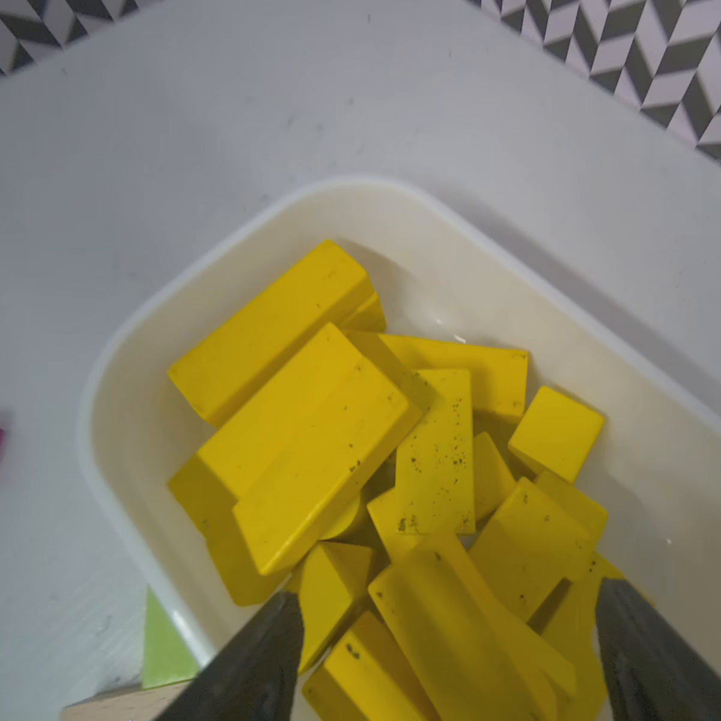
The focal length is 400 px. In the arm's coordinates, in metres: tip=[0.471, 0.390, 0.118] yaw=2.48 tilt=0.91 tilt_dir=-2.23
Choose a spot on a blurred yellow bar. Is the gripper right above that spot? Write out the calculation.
Blurred yellow bar: pixel (453, 625)
Going straight down, the gripper lands at: (435, 600)
Error right in the image ~ 0.006 m
Error up in the image ~ -0.006 m
Image right, in the arm's axes = (cos(yaw), sin(yaw)) = (cos(2.48), sin(2.48)) = (-0.789, 0.614)
Image up, in the arm's axes = (-sin(yaw), cos(yaw)) = (-0.614, -0.789)
Move = error right * image right + error up * image up = 0.006 * (-0.789, 0.614) + (-0.006) * (-0.614, -0.789) = (-0.001, 0.008) m
New position = tip + move = (0.471, 0.390) + (-0.001, 0.008) = (0.470, 0.398) m
Length of the move = sqrt((-0.001)**2 + 0.008**2) = 0.008 m
Lined up (within 0.02 m)? 0.008 < 0.02, so yes
